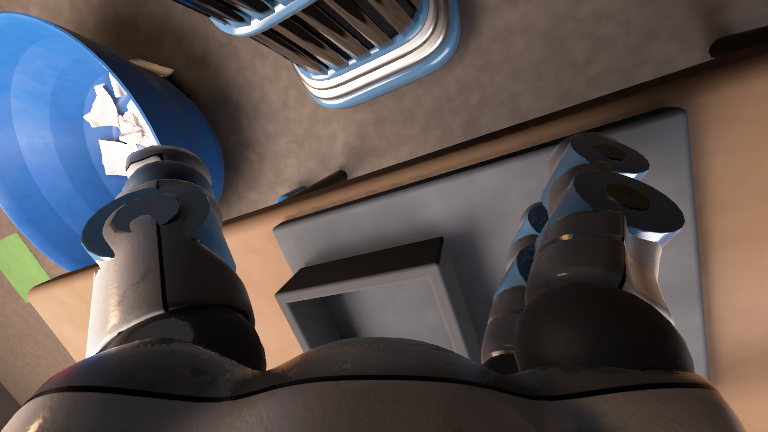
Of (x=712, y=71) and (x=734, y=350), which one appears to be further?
(x=734, y=350)

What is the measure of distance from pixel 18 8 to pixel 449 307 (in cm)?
204.5

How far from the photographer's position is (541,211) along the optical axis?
0.372ft

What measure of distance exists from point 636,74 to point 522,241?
39.00 inches

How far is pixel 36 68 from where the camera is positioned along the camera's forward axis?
3.277ft

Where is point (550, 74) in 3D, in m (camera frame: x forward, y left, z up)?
(0.832, -0.464, 0.394)

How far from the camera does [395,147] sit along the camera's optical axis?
1.015 m

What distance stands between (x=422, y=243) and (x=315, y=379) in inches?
5.90

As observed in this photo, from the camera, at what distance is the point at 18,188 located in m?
1.117

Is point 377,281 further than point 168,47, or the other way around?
point 168,47

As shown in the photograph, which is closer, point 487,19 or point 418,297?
point 418,297

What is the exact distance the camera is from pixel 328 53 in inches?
25.46

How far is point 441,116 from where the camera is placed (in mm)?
943

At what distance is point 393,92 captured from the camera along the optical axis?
95.4 cm

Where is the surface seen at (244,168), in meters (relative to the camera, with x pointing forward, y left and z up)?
(1.200, 0.561, 0.191)

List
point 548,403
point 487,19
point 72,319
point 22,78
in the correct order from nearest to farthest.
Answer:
1. point 548,403
2. point 72,319
3. point 487,19
4. point 22,78

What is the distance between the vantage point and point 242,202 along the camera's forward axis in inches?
49.73

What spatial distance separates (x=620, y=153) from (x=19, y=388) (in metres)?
4.363

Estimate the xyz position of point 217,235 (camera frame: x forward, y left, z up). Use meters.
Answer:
(0.080, 0.044, -0.005)

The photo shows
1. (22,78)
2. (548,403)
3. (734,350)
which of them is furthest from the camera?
(22,78)

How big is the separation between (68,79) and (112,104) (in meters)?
0.143

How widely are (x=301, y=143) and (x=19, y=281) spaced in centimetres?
234.9

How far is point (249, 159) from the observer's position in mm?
1180
